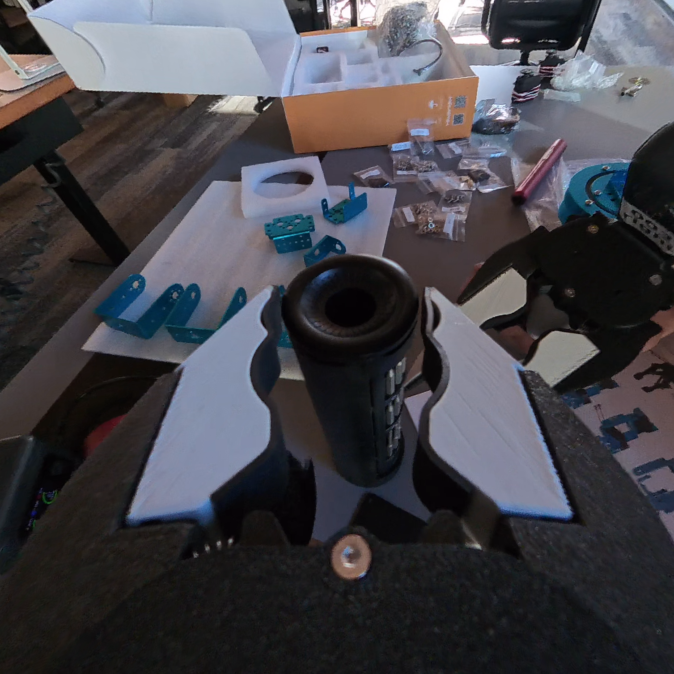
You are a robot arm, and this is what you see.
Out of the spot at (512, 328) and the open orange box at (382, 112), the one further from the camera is the open orange box at (382, 112).
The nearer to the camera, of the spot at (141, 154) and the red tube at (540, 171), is the red tube at (540, 171).
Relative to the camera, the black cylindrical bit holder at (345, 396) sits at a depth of 14.9 cm.
